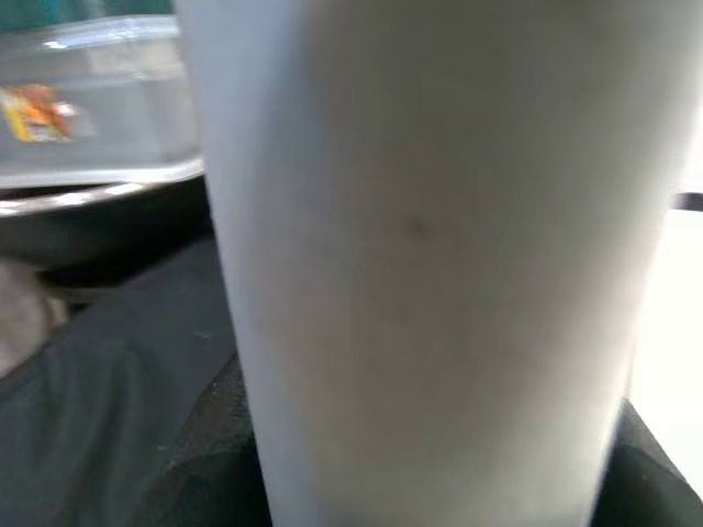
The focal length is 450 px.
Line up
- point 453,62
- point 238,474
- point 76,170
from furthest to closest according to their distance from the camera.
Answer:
point 76,170, point 238,474, point 453,62

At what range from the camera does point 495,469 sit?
0.054m

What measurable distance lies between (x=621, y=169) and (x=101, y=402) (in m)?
0.283

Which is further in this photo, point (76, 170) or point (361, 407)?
point (76, 170)

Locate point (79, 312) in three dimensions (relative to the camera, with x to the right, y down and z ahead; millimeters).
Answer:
(-212, 41, 343)

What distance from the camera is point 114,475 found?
21.1cm

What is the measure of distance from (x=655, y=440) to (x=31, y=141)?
505 mm

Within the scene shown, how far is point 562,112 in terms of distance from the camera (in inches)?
1.61

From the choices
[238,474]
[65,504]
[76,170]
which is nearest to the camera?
[238,474]

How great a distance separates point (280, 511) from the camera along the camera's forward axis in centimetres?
6.4

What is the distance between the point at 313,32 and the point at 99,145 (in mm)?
453

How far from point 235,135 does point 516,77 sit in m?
0.029

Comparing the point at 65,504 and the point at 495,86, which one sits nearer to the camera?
the point at 495,86

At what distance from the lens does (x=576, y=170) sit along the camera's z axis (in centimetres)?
4.3

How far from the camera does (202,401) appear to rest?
0.071 metres

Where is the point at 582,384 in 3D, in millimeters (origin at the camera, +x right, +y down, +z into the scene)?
(28, 15, 54)

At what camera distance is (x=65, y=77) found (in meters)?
0.395

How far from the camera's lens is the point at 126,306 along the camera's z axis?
1.110 feet

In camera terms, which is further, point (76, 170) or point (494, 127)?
point (76, 170)

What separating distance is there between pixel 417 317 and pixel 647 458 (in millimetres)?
42

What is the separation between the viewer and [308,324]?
52 millimetres

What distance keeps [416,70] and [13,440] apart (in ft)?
0.962

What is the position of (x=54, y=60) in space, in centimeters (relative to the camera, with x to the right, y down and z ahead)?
(-26.2, -17.5, 38.9)
